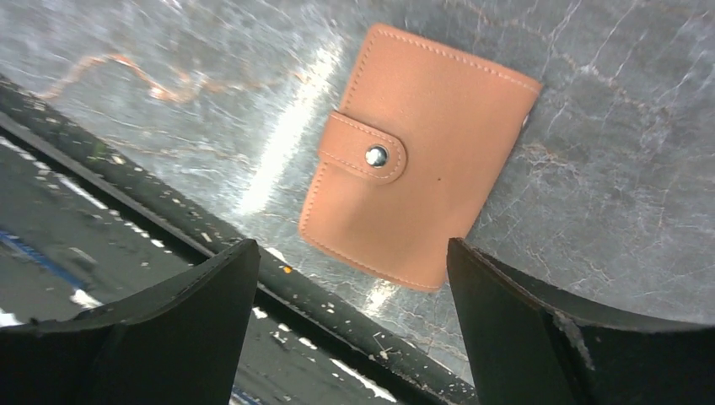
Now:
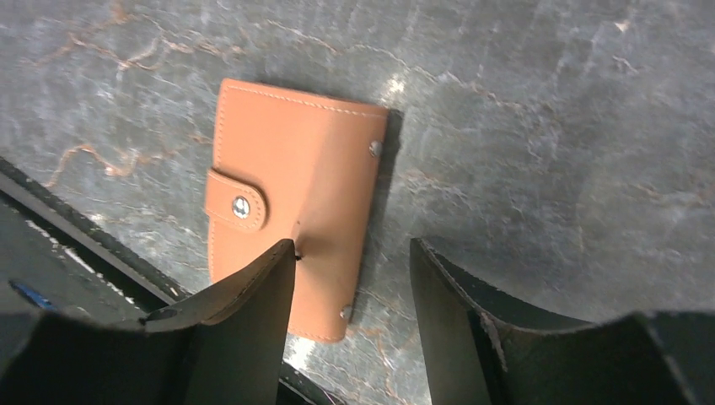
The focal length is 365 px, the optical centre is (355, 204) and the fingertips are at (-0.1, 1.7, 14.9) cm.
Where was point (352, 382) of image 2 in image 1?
[428, 328]
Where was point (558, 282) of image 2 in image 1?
[634, 248]
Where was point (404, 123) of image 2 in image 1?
[539, 102]
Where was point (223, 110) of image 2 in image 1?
[367, 55]
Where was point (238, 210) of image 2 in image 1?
[372, 159]
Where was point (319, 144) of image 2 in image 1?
[477, 108]
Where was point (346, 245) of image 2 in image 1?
[474, 204]
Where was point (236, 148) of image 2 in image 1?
[375, 96]
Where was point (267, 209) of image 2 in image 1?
[407, 162]
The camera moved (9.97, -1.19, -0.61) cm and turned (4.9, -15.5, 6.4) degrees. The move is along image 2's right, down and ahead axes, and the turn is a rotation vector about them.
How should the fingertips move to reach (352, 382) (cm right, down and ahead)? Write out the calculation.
Match in image 1: (428, 328)
Lens distortion: small
With the camera's turn undone = (428, 328) rotated by (-4.9, 15.5, -6.4) degrees = (562, 363)
Shift in x = 562 − 352 = 210 px
Pixels from centre = 562 − 355 = 207 px
Depth = (focal length × move right − pixels from centre × move ahead) ÷ shift = (365 × 9.97 − 207 × (-0.61)) ÷ 210 = (3639.05 − (-126.27)) ÷ 210 = 3765.32 ÷ 210 = 17.9 cm
Right of the camera = (x − centre x) × depth ÷ focal length = (352 − 355) × 17.9 ÷ 365 = -0.1 cm
Down from the camera = (y − centre y) × depth ÷ focal length = (382 − 204) × 17.9 ÷ 365 = 8.7 cm
From the fingertips = (right, down, depth) − fingertips = (-0.1, 8.7, 17.9) − (-0.1, 1.7, 14.9) = (0.0, 7.0, 3.0) cm
Is that point where the fingertips would close? no
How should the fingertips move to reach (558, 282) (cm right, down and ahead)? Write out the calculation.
Match in image 1: (634, 248)
Lens distortion: small
With the camera's turn undone = (634, 248) rotated by (-4.9, 15.5, -6.4) degrees = (850, 251)
Shift in x = 850 − 558 = 292 px
Pixels from centre = 850 − 355 = 495 px
Depth = (focal length × move right − pixels from centre × move ahead) ÷ shift = (365 × 9.97 − 495 × (-0.61)) ÷ 292 = (3639.05 − (-301.95)) ÷ 292 = 3941 ÷ 292 = 13.5 cm
Right of the camera = (x − centre x) × depth ÷ focal length = (558 − 355) × 13.5 ÷ 365 = 7.5 cm
Down from the camera = (y − centre y) × depth ÷ focal length = (282 − 204) × 13.5 ÷ 365 = 2.9 cm
From the fingertips = (right, down, depth) − fingertips = (7.5, 2.9, 13.5) − (-0.1, 1.7, 14.9) = (7.6, 1.2, -1.4) cm
Is that point where the fingertips would close? no
